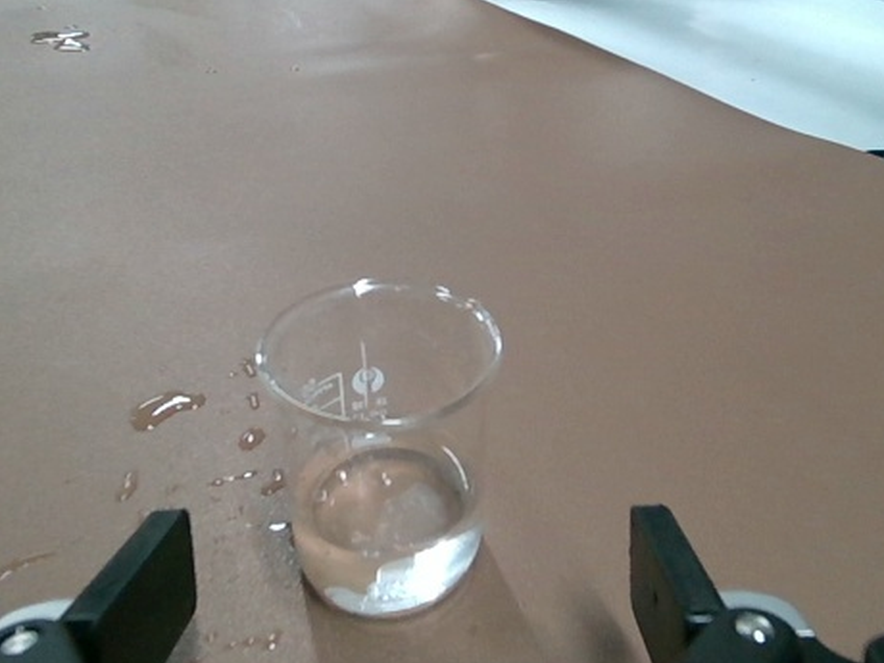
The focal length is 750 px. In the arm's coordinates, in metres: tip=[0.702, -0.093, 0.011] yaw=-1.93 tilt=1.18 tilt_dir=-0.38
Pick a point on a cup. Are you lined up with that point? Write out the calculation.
Cup: at (375, 368)
Spot straight below the gripper: (414, 573)
Gap right in the picture ≈ -0.015 m
Gap up in the picture ≈ 0.068 m
Picture right, in the arm's axes = (cos(yaw), sin(yaw)) = (cos(-1.93), sin(-1.93)) = (-0.352, -0.936)
Picture up, in the arm's axes = (-sin(yaw), cos(yaw)) = (0.936, -0.352)
Move = gap right × picture right + gap up × picture up = -0.015 × (-0.352, -0.936) + 0.068 × (0.936, -0.352) = (0.069, -0.010) m
New position = tip + move = (0.702, -0.093) + (0.069, -0.010) = (0.771, -0.103) m
Distance to move = √(0.069² + (-0.010)²) = 0.070 m
Lined up (within 0.02 m)? 0.070 ≥ 0.02, so no
